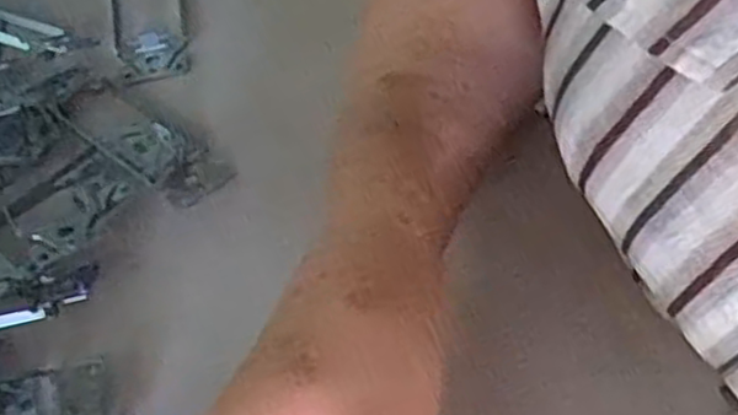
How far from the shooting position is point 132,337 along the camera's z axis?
35.4 cm

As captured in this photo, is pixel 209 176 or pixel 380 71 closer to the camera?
pixel 380 71

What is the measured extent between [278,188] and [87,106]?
0.10 m

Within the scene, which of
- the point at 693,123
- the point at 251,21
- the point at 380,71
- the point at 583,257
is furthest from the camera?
the point at 251,21

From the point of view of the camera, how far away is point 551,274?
365mm

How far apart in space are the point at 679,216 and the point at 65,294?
0.23 m

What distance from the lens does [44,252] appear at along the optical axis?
0.35 m

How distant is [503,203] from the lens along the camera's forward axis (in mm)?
367

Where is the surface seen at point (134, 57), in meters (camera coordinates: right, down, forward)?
(-0.116, -0.075, 0.426)

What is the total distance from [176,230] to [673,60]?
8.61 inches

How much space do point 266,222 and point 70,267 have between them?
0.09m

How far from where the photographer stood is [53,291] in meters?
0.35

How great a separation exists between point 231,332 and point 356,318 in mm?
123

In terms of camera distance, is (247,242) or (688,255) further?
(247,242)

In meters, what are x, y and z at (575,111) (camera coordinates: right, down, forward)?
(0.063, -0.030, 0.273)

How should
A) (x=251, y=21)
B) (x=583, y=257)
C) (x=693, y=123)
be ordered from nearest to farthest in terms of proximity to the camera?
(x=693, y=123) → (x=583, y=257) → (x=251, y=21)

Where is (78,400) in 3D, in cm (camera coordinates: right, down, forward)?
(-11.2, 7.5, 33.5)

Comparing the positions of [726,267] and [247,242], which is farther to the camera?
[247,242]

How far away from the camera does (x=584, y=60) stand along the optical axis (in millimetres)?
266

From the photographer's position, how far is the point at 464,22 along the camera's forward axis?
0.34 meters

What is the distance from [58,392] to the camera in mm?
336

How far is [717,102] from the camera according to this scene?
0.786ft

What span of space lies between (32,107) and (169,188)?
78mm
